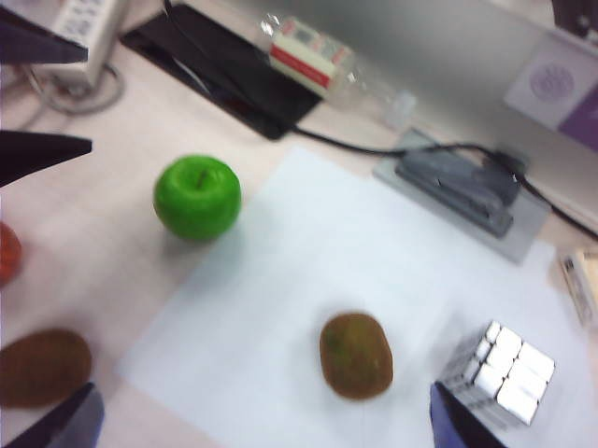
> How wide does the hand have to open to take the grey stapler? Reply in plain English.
From the image, the width of the grey stapler is estimated at 5.2 cm.
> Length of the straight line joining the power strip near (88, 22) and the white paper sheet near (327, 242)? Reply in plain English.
Between the power strip near (88, 22) and the white paper sheet near (327, 242), the distance is 38.9 cm.
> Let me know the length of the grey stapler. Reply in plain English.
In real life, the grey stapler is about 10.4 cm long.
